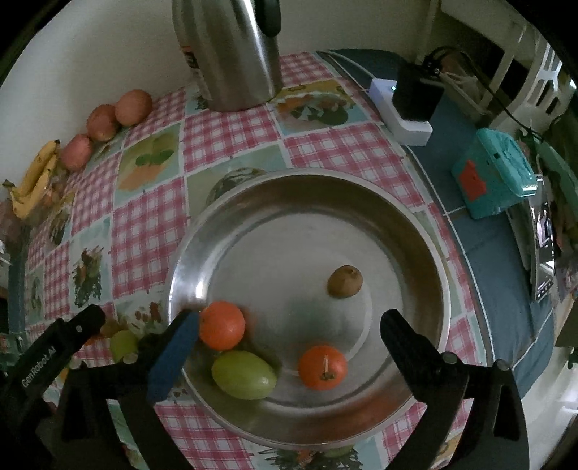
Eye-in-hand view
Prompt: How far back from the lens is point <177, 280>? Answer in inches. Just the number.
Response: 6.7

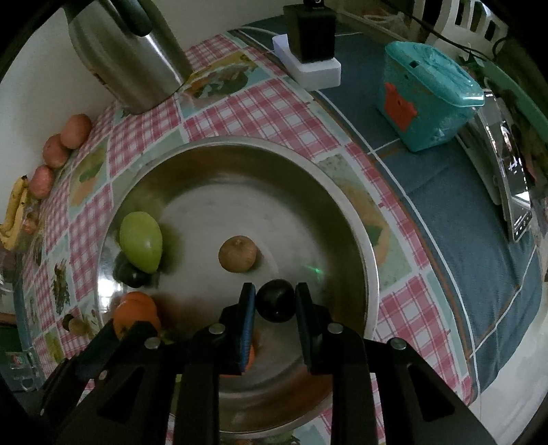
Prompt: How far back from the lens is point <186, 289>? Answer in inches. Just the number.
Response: 6.3

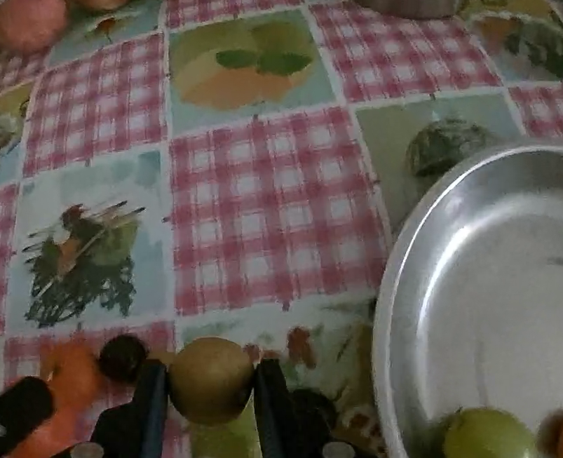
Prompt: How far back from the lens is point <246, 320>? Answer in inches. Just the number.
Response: 8.8

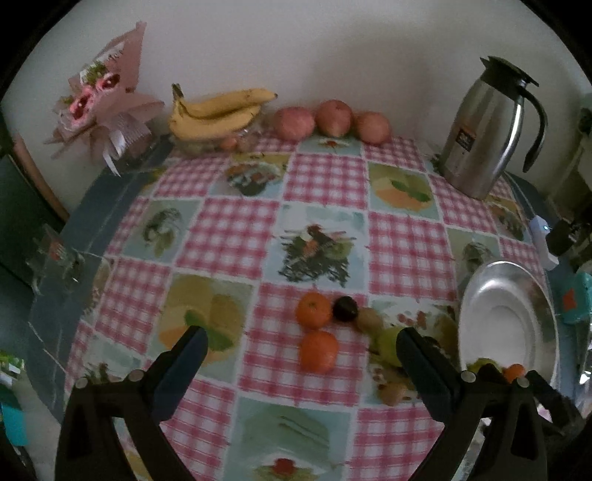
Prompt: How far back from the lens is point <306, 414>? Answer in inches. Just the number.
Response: 7.2

